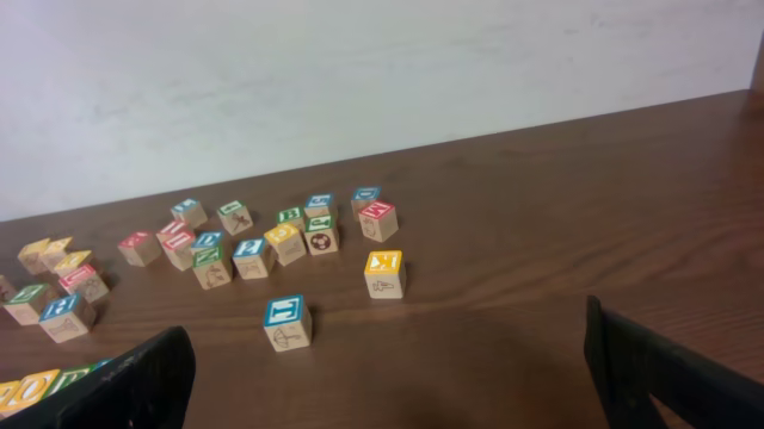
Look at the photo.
The left/right gap between the gripper fingers and the wooden block at (x=284, y=237) measures 10 cm to the left.
From the fingertips, the distance to the cube at (x=67, y=317) comes to 40 cm.
